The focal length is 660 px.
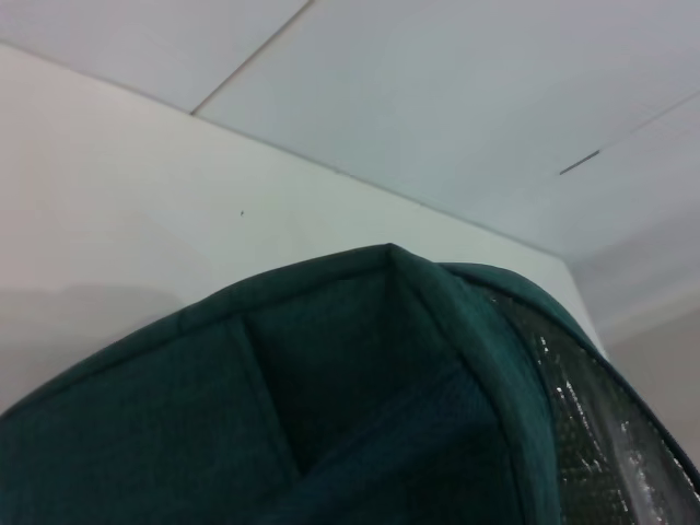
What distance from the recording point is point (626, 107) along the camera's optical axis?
56.6 cm

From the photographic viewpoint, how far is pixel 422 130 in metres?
0.521

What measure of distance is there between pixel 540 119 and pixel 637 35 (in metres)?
0.096

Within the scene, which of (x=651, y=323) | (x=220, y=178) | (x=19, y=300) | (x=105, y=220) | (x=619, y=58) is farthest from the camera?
(x=651, y=323)

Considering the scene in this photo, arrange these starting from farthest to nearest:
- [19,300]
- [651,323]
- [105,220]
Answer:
[651,323] → [105,220] → [19,300]

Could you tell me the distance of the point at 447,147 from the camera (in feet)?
1.817

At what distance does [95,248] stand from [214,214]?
0.093 meters

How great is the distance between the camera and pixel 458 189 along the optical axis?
2.065 feet

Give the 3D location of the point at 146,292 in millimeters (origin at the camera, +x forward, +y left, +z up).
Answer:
(343, 101, -14)

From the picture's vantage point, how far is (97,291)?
32.2cm

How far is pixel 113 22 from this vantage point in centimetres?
35.1

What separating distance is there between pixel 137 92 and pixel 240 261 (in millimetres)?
119

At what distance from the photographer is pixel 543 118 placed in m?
0.550

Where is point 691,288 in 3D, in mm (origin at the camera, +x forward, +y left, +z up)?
(1246, -646, -42)

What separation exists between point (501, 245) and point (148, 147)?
0.470 m

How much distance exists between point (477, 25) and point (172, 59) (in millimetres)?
190

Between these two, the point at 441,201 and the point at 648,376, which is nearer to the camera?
the point at 441,201

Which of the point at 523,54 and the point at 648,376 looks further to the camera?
the point at 648,376

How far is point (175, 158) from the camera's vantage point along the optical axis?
406mm

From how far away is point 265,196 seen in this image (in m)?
0.460

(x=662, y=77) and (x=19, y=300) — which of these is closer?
(x=19, y=300)

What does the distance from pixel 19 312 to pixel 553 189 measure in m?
0.543

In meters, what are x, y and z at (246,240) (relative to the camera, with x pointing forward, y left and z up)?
(0.424, 0.061, 0.016)
